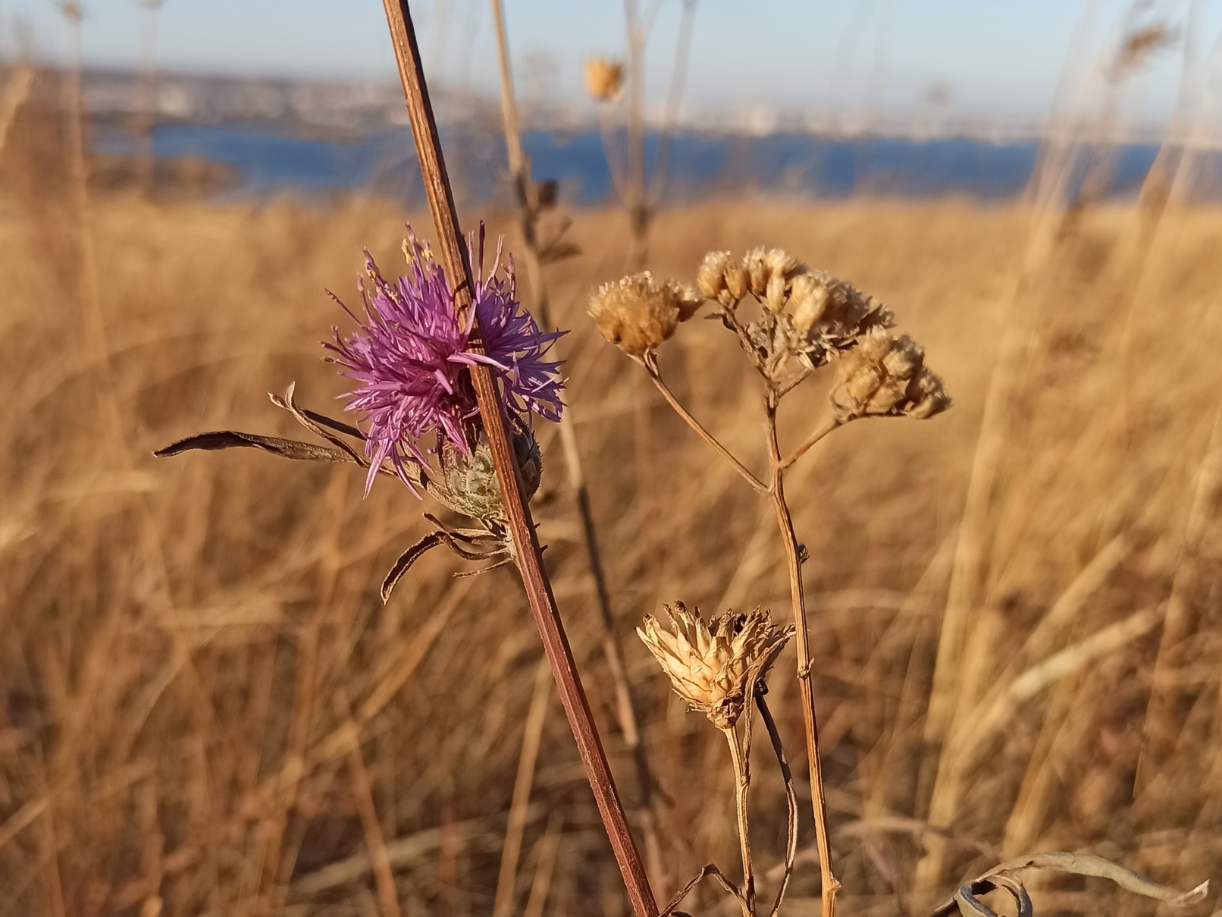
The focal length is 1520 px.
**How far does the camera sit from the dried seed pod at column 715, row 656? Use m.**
0.244 m

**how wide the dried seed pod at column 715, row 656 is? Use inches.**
0.9 in

